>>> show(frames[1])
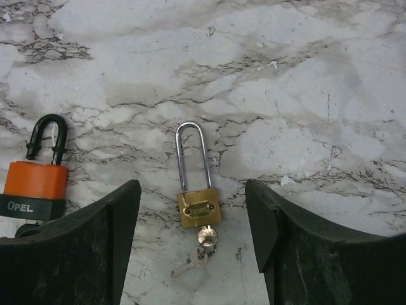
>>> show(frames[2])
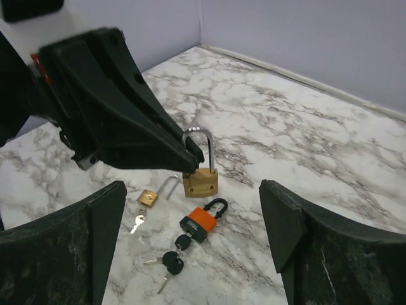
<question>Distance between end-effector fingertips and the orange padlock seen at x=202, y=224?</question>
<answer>25.2 centimetres</answer>
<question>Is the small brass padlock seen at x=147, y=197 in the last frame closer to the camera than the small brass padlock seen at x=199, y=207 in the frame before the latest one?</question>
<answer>no</answer>
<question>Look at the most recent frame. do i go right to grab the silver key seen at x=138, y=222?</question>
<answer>no</answer>
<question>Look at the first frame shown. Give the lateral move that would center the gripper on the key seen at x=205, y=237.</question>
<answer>0.8 centimetres to the right</answer>
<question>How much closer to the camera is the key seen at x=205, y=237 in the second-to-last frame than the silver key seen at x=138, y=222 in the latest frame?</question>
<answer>23.8 centimetres</answer>
